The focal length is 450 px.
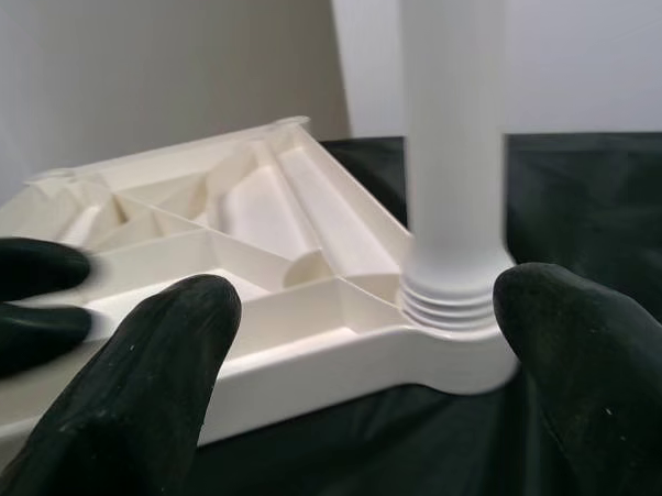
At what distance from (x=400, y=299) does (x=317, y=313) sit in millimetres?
39

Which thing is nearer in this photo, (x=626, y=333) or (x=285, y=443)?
(x=626, y=333)

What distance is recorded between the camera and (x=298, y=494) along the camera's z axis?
150mm

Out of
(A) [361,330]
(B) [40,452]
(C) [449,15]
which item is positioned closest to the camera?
(B) [40,452]

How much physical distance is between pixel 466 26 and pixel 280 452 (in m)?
0.160

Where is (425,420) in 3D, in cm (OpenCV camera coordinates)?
(3.6, 6.6, 17.0)

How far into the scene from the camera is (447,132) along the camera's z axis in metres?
0.151

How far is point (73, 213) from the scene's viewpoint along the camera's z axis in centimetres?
42.0

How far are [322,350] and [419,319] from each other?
4.3cm

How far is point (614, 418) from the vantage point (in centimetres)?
6.3

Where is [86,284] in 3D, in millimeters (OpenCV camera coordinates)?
(-100, 15, 181)

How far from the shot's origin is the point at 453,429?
16.5cm

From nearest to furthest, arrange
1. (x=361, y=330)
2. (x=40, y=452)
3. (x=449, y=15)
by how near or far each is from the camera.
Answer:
(x=40, y=452) < (x=449, y=15) < (x=361, y=330)

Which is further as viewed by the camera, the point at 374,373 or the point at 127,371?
the point at 374,373

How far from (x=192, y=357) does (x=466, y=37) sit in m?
0.124

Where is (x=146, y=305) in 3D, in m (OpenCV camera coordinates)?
(-0.032, 0.010, 0.076)

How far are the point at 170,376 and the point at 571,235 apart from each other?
290 millimetres

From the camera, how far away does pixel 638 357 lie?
0.062 meters

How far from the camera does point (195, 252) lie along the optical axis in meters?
0.310

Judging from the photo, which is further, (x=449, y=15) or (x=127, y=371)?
(x=449, y=15)

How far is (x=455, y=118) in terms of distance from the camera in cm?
14.8

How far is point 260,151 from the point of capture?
0.473m

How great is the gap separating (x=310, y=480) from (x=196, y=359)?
10.2 centimetres
